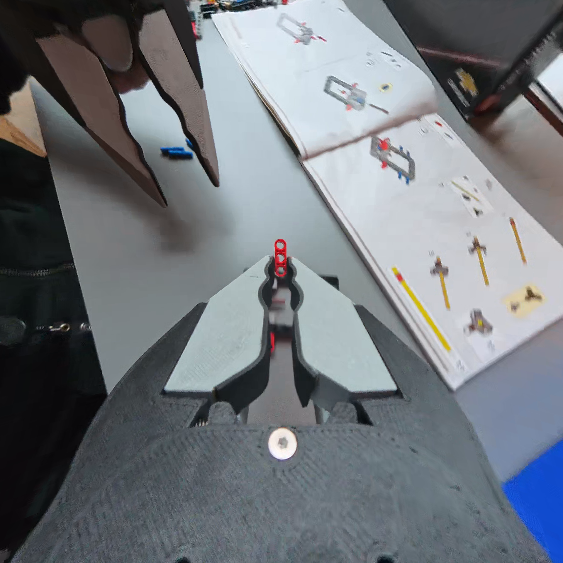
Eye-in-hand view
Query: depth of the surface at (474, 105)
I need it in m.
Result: About 0.285 m.
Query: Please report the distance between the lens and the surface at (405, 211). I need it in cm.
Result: About 24.8 cm.
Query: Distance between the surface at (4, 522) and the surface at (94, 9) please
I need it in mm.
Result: About 398 mm.
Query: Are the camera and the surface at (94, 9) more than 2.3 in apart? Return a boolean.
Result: True
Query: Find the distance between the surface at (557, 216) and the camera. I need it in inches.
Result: About 10.4 in.
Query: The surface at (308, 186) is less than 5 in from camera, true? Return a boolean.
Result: False
